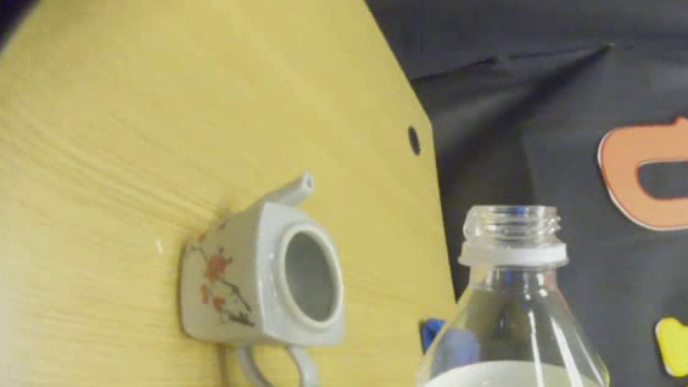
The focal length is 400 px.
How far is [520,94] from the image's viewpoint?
3.041ft

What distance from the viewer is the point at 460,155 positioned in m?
0.881

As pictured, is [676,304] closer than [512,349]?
No

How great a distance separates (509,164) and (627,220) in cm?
29.4

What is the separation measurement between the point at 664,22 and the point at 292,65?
3.367ft

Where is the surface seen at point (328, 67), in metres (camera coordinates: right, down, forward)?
(-0.042, -0.216, 0.580)

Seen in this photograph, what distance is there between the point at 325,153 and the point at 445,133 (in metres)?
0.553

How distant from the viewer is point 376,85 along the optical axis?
2.583 feet

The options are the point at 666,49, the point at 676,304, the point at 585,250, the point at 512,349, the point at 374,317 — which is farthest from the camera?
the point at 666,49

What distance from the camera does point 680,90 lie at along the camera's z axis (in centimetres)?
73.4

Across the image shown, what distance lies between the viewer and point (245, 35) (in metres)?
0.413

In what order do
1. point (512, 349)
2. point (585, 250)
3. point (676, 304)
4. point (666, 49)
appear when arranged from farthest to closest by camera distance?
point (666, 49) > point (585, 250) > point (676, 304) > point (512, 349)

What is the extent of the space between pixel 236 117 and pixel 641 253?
708 mm

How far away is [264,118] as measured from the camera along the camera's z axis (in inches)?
15.37

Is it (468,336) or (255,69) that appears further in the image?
(255,69)

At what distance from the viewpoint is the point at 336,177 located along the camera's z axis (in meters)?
0.471

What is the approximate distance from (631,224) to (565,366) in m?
0.711

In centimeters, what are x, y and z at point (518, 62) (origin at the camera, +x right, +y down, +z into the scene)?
(44.1, -43.8, 97.8)

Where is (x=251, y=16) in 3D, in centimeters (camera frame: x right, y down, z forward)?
(-14.5, -24.8, 43.8)

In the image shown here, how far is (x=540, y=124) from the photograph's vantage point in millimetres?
834

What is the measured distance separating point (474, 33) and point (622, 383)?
3.297 ft

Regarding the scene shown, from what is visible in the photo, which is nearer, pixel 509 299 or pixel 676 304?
pixel 509 299

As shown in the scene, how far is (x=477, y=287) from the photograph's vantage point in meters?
0.109
